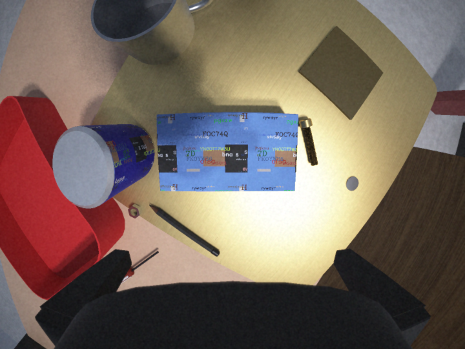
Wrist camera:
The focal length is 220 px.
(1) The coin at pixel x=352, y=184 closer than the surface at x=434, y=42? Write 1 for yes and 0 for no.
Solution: 1
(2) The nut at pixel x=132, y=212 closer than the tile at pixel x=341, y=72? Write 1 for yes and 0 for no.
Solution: 0
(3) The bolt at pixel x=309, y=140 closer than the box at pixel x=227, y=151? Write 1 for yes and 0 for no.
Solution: 0
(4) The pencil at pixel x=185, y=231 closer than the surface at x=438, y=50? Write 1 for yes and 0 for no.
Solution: 1
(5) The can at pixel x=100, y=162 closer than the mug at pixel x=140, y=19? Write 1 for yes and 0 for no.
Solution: 1
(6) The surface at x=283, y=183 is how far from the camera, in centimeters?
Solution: ~22.3 cm
